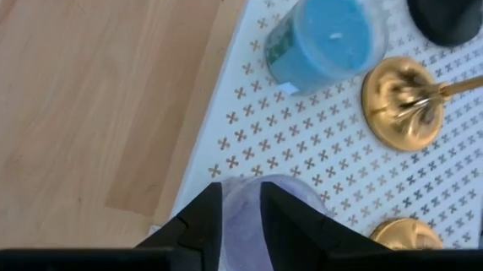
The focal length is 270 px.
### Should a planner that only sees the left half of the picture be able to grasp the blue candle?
no

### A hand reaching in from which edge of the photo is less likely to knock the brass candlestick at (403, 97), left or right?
left

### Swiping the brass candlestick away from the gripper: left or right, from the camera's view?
right

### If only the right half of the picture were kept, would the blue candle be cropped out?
no

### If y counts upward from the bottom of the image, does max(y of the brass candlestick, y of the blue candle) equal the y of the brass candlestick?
no

